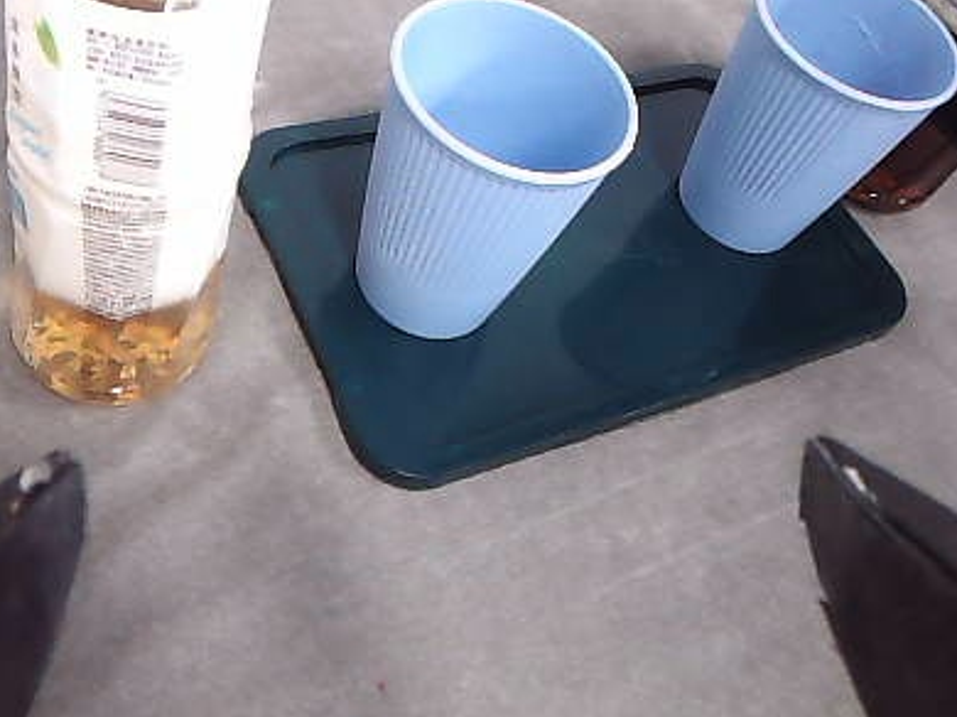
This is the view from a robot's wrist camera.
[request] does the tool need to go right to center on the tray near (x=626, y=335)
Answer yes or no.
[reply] yes
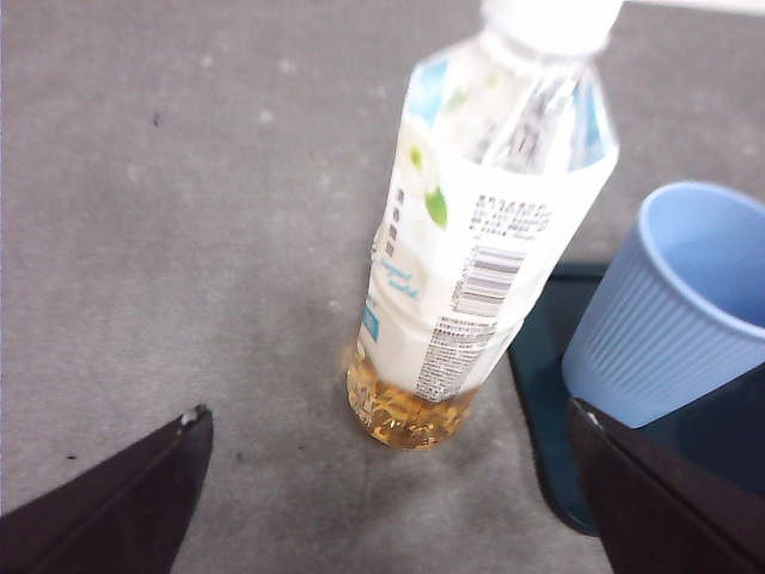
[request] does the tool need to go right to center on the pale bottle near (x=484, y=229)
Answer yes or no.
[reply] yes
